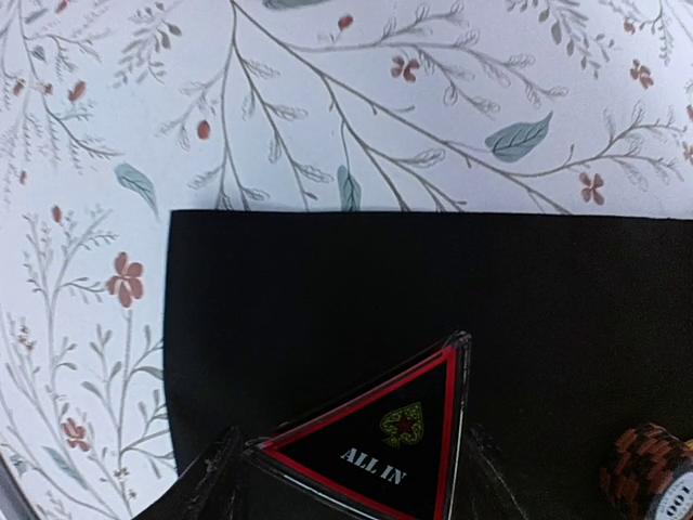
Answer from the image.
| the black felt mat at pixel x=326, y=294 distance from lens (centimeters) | 11.7 |
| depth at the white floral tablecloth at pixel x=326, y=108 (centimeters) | 12.6 |
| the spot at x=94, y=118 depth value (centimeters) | 12.8 |
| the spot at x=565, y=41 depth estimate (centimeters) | 12.8 |
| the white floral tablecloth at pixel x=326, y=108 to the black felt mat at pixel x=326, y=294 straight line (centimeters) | 6.6 |
